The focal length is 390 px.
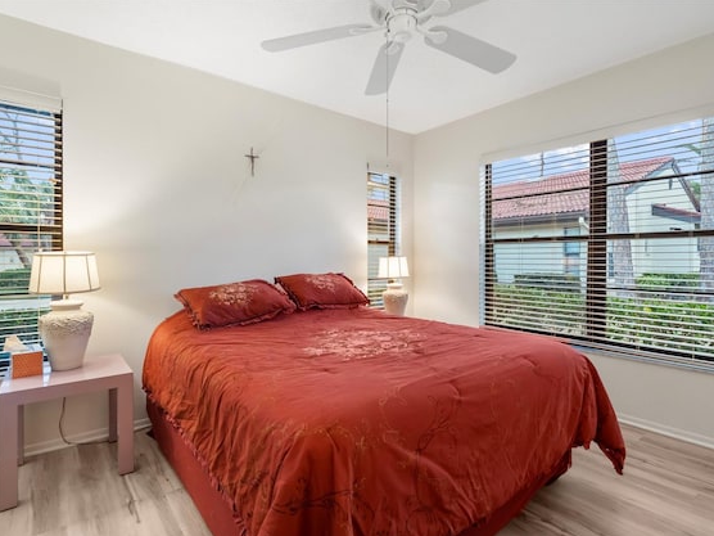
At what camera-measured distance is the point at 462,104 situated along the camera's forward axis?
3674mm

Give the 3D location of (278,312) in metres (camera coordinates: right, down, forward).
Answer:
(-0.57, 0.33, 2.86)

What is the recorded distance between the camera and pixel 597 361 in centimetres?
304

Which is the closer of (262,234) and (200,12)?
(200,12)

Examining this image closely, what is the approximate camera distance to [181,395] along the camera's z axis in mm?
1914

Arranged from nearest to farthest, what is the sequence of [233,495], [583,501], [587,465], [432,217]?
[233,495], [583,501], [587,465], [432,217]

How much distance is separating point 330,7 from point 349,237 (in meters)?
2.10

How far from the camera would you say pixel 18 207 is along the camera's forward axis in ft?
7.99

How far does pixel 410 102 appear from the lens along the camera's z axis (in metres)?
3.62

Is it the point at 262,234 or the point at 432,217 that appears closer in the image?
the point at 262,234

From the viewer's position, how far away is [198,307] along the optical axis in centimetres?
257

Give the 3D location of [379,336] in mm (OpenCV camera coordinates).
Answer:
(132, 393, 2253)

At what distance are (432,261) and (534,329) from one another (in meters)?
1.33

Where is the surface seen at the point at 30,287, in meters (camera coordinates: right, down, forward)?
(-1.76, 0.10, 2.15)

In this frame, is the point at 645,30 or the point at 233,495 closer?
the point at 233,495

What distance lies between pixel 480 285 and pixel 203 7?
3.17 m

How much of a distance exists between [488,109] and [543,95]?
0.55 m

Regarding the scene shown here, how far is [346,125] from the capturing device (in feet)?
13.0

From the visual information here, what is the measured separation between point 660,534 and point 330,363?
1592 mm

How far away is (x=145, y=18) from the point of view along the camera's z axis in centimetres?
241

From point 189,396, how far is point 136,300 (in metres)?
1.31

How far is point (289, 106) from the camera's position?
140 inches

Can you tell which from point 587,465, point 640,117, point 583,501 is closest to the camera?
point 583,501
